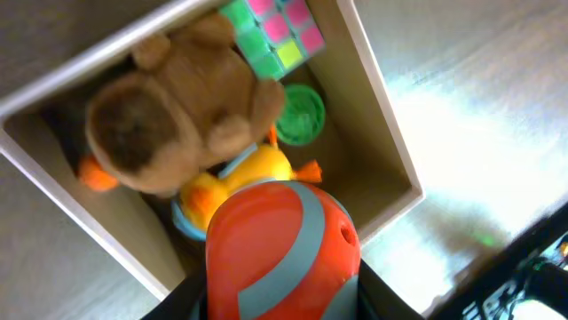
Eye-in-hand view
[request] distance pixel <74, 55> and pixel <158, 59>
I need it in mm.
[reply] about 101 millimeters
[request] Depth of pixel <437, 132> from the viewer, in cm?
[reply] about 33.9 centimeters
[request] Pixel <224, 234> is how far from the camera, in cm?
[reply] about 7.1 centimeters
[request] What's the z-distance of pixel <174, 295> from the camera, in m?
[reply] about 0.064 meters
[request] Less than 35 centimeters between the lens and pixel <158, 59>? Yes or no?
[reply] yes
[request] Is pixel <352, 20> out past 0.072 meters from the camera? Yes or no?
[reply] yes
